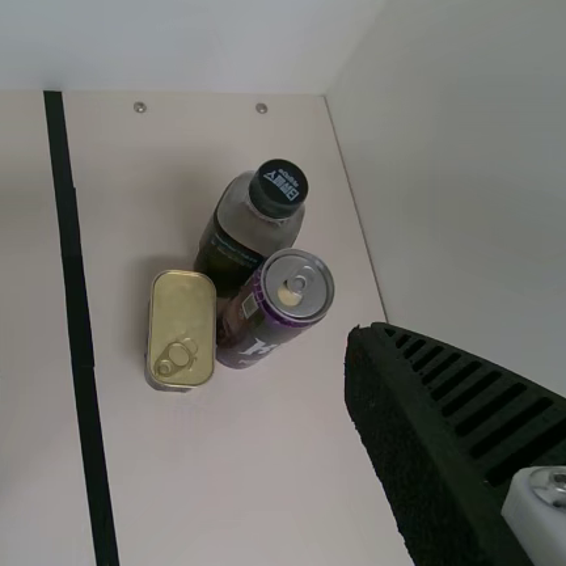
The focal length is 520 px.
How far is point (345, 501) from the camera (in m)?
0.467
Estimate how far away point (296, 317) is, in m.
0.349
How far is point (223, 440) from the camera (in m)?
0.460
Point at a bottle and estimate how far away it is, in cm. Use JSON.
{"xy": [254, 222], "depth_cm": 38.1}
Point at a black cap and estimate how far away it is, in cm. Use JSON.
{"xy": [278, 189], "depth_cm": 35.9}
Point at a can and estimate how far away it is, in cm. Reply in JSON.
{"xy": [287, 296], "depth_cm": 35.2}
